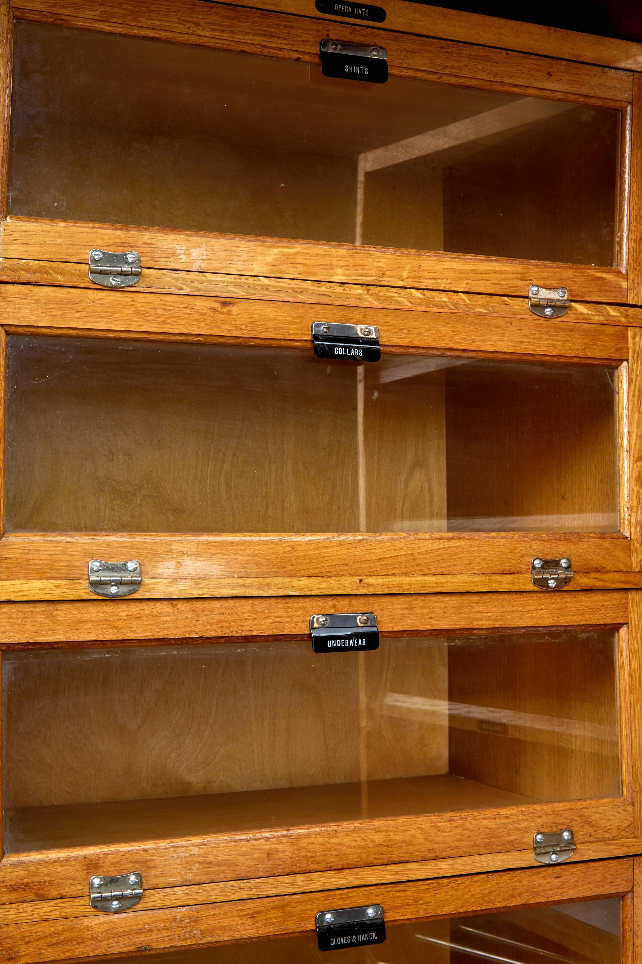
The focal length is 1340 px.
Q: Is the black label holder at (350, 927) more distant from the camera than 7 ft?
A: no
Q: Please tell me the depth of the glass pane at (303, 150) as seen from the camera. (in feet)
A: 4.3
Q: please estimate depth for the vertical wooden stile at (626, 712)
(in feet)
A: 4.3
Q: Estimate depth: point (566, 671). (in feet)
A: 4.4
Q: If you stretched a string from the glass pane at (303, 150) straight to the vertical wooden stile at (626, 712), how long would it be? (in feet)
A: 2.1
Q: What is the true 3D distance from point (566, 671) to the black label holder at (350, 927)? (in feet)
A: 1.1
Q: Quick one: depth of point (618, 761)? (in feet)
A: 4.4
